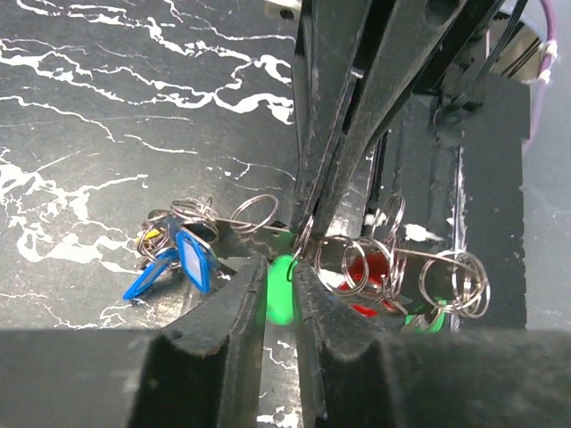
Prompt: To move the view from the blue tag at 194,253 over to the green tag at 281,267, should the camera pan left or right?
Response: right

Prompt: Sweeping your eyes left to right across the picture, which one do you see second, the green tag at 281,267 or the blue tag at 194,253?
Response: the green tag

